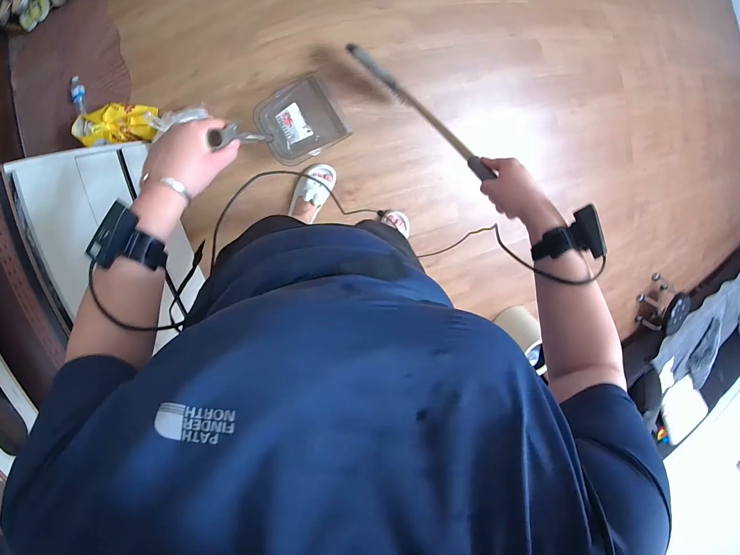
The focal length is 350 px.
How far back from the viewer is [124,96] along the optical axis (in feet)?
3.249

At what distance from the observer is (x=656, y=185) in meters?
1.645

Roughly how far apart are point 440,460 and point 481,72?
1471 millimetres

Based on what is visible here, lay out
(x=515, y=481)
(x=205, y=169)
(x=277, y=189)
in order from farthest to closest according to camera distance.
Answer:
(x=277, y=189) → (x=205, y=169) → (x=515, y=481)

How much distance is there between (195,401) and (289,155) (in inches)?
45.03

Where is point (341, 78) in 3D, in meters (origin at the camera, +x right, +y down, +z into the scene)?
(-0.100, -0.735, 1.143)

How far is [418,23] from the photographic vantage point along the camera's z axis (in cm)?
111.0

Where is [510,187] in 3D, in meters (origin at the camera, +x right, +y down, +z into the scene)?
(0.196, -0.121, 0.444)

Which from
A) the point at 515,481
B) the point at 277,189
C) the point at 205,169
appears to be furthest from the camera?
the point at 277,189

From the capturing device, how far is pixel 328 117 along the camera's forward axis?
117.3cm

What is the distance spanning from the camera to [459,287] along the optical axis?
164.9cm

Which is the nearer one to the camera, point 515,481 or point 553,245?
point 515,481

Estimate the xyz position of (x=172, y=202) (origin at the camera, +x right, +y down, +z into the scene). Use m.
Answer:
(-0.219, -0.081, 0.336)

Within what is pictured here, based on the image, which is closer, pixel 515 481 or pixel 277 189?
pixel 515 481

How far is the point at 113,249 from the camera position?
0.279 meters

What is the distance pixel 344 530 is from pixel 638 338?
2784 millimetres

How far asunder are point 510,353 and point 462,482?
4.21 inches

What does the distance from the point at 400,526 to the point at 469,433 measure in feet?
0.229

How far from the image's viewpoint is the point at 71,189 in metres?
0.576

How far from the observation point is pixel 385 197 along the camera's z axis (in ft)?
4.467

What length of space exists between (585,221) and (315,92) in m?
1.073

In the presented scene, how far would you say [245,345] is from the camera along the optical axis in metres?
0.193
